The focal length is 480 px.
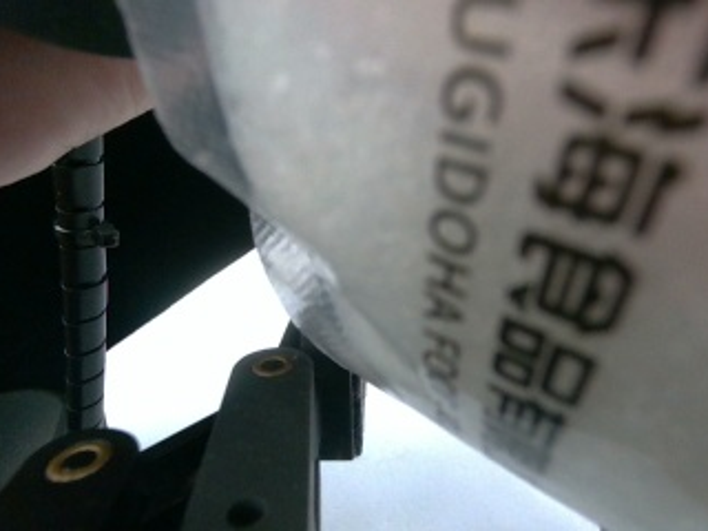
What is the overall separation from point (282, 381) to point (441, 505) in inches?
6.15

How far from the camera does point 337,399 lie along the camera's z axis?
0.295 feet

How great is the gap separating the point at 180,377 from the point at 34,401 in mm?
99

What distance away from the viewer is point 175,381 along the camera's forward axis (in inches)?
12.78

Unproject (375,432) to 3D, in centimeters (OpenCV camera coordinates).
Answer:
(1.1, 8.3, 23.9)

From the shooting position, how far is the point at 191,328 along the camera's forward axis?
0.358 m

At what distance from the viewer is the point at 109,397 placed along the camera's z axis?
341 mm

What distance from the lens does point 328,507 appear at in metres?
0.221

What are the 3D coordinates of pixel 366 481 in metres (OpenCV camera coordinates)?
(0.006, 0.100, 0.223)

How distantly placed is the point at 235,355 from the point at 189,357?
0.039 m

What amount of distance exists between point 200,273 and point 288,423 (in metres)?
0.362

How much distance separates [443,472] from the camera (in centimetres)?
21.1

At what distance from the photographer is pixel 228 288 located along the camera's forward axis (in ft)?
1.224

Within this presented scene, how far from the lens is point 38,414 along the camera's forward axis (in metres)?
0.225

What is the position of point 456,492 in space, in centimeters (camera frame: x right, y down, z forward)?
(4.4, 9.7, 20.2)

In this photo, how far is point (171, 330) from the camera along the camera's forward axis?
36.4 centimetres
